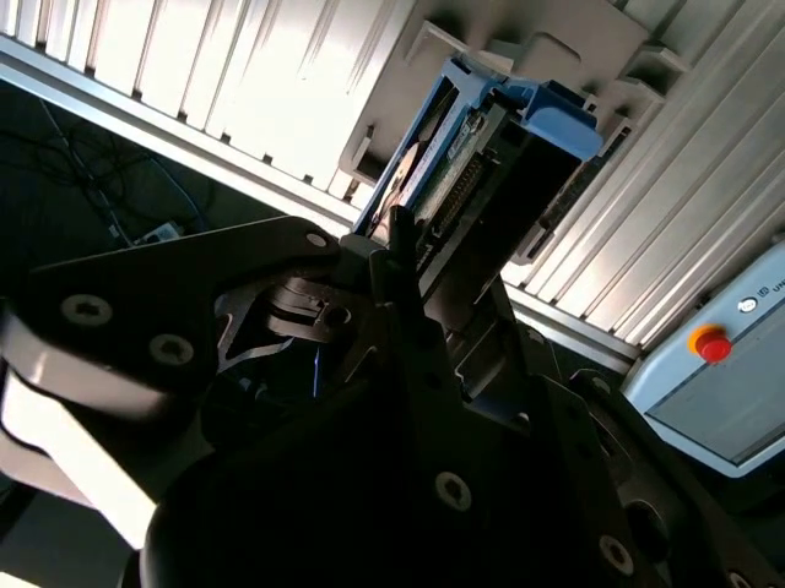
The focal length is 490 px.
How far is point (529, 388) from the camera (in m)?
0.103
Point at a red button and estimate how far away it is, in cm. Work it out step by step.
Position in the image: (713, 346)
Edge pixels: (706, 332), (721, 361)
Span in the image = √((721 − 706)² + (361 − 332)²) = 33 px
True span ≈ 3.1 cm
Distance from the camera = focal length × true span / span in the image = 490 × 3.1 / 33 = 46.0 cm
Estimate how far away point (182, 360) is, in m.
0.071
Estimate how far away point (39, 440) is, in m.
0.073
